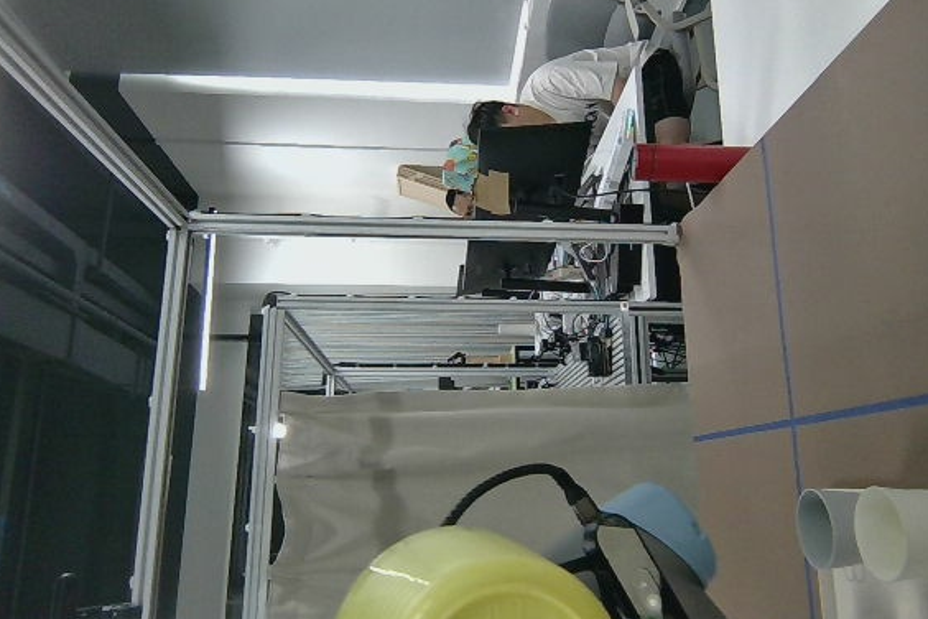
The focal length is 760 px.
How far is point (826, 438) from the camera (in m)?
0.90
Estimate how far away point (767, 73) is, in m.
1.29
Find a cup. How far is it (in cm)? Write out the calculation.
Location: (912, 532)
Edge pixels: (923, 491), (923, 575)
Size in pixels = 575 - 491 = 84 px
Physical size ≈ 6.7 cm
Depth = focal length · physical size / size in pixels = 760 · 6.7 / 84 = 60.6 cm
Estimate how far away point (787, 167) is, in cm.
100.6
